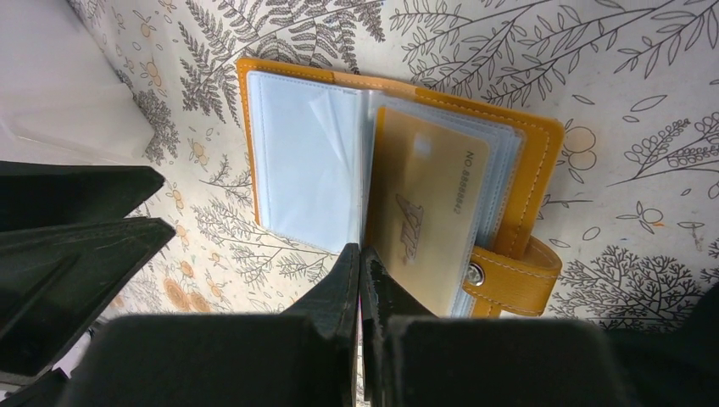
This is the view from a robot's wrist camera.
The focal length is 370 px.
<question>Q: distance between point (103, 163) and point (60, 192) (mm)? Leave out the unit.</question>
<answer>75</answer>
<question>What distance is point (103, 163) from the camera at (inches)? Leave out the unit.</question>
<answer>9.7</answer>
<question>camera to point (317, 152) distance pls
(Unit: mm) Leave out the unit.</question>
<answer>178</answer>
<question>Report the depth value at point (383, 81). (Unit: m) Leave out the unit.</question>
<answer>0.154</answer>
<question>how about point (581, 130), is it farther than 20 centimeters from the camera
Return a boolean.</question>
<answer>False</answer>
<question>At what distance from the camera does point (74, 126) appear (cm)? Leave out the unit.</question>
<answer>23.3</answer>
